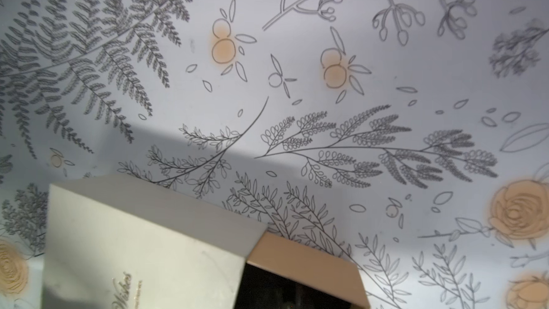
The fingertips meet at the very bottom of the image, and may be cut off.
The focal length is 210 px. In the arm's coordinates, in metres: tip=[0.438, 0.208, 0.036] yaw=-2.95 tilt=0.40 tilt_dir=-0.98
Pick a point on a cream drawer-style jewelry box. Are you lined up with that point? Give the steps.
Cream drawer-style jewelry box: at (148, 254)
Where the gripper would land: (293, 272)
Offset right in the image ≈ -0.056 m
Offset up in the image ≈ 0.022 m
Image right, in the arm's axes = (cos(yaw), sin(yaw)) = (cos(-2.95), sin(-2.95)) = (-0.982, -0.190)
Image up, in the arm's axes = (-sin(yaw), cos(yaw)) = (0.190, -0.982)
Move = offset right × image right + offset up × image up = -0.056 × (-0.982, -0.190) + 0.022 × (0.190, -0.982) = (0.059, -0.011) m
Goal = tip + move = (0.438, 0.208) + (0.059, -0.011) = (0.497, 0.197) m
Length of the move = √(0.059² + (-0.011)²) = 0.060 m
Lined up (within 0.02 m)? 0.060 ≥ 0.02, so no
